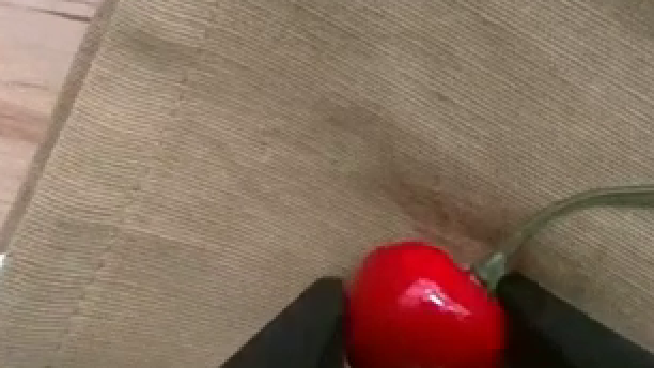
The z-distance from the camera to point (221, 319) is 11.2 centimeters.
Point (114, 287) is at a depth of 11.5 centimeters.
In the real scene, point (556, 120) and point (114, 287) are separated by 7.4 centimeters, point to point.
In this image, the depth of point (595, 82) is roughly 9.1 centimeters.
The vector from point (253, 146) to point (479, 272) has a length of 3.8 centimeters.
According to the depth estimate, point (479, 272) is 10.3 centimeters from the camera.
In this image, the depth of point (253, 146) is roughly 10.1 centimeters.
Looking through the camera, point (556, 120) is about 9.4 centimeters away.
